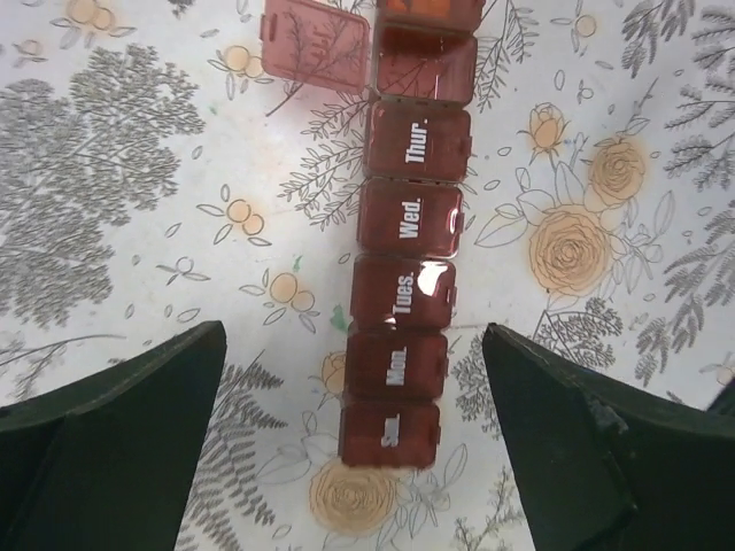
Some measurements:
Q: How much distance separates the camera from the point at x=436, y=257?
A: ~0.172 m
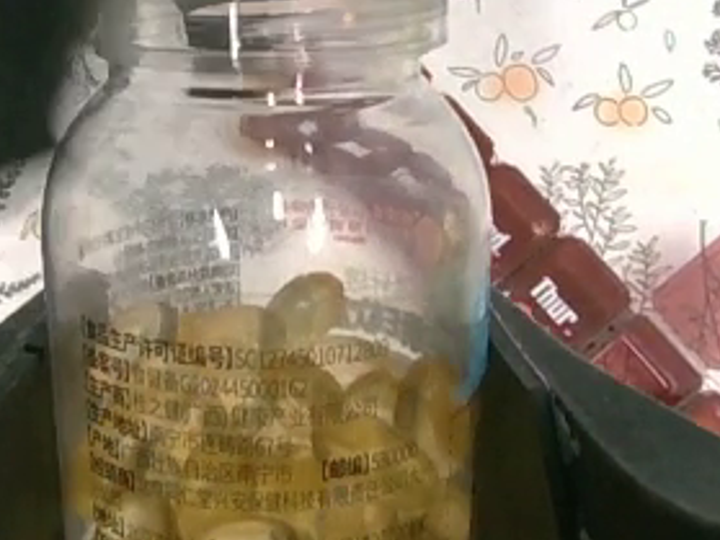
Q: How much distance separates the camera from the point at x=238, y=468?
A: ~0.101 m
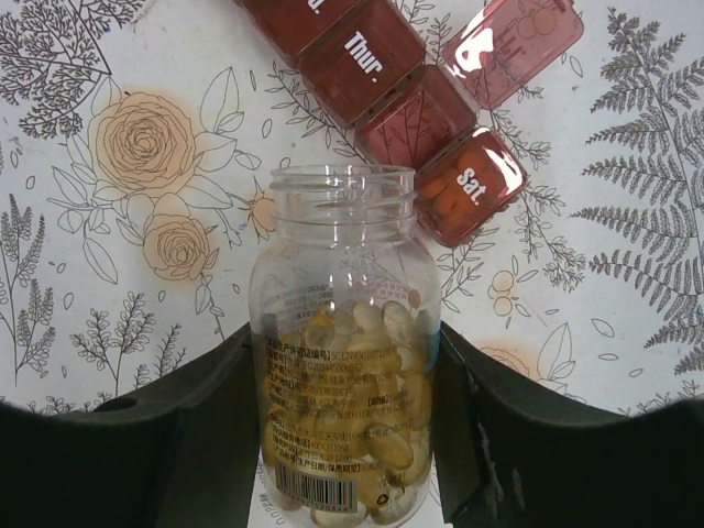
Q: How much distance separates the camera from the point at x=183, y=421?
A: ~0.070 m
